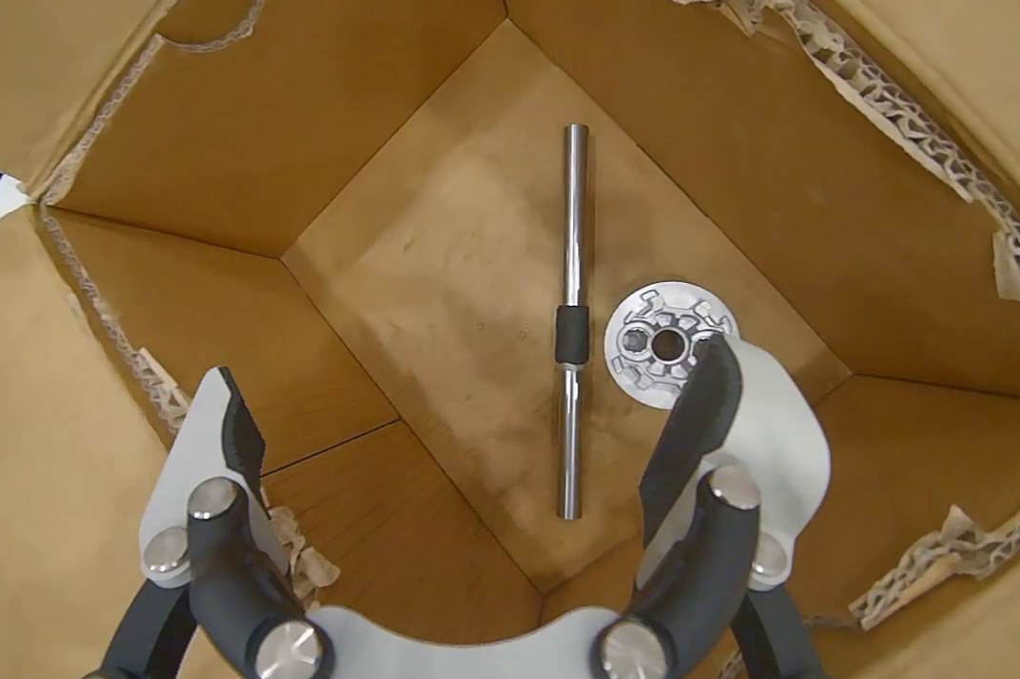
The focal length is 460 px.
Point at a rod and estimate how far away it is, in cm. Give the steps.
Location: (569, 314)
Edge pixels: (572, 124), (572, 519)
Span in the image = 519 - 124 = 395 px
Actual span: about 22.4 cm
Depth = focal length * actual span / span in the image = 460 * 22.4 / 395 = 26.1 cm
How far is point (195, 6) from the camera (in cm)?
16.0
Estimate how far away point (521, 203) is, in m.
0.28
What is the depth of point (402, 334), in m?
0.31
